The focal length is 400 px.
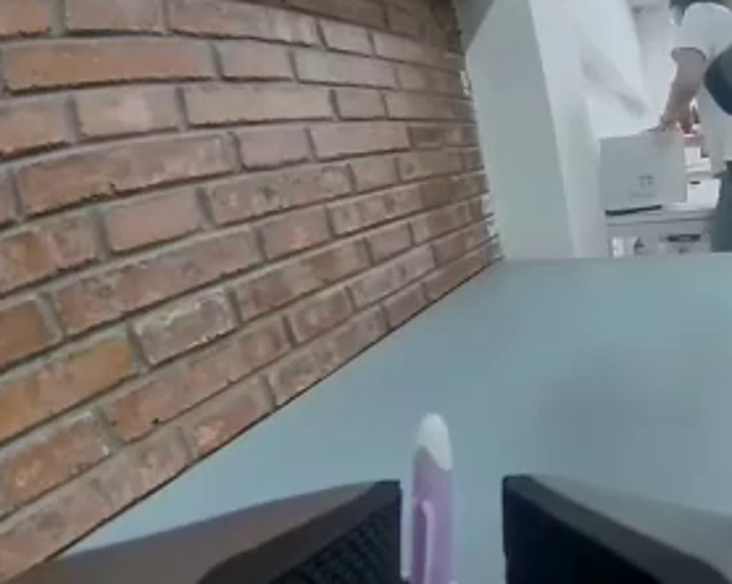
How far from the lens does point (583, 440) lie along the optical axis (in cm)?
29.5

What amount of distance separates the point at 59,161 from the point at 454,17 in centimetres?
85.7

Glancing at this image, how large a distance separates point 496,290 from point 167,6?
0.66 meters

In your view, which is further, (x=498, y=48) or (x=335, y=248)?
(x=498, y=48)

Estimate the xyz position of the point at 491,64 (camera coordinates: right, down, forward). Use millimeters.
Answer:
(272, -521, 799)

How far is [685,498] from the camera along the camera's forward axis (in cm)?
20.2

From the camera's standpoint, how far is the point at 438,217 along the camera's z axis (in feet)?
2.50

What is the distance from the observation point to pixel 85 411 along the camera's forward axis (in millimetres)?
340

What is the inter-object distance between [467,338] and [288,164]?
1.133 feet

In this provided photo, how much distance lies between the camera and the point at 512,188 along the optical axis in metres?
0.86

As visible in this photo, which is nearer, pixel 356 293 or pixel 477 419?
pixel 477 419

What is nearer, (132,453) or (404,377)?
(132,453)

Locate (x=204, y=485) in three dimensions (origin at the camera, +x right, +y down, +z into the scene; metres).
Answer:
(-0.172, 0.200, 0.384)

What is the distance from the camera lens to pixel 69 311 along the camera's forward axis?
333 mm

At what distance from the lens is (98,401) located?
350 mm

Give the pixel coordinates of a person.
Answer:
(722,117)

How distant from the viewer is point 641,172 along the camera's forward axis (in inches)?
42.12

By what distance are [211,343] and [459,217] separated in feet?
1.87

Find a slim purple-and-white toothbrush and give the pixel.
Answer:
(427, 545)
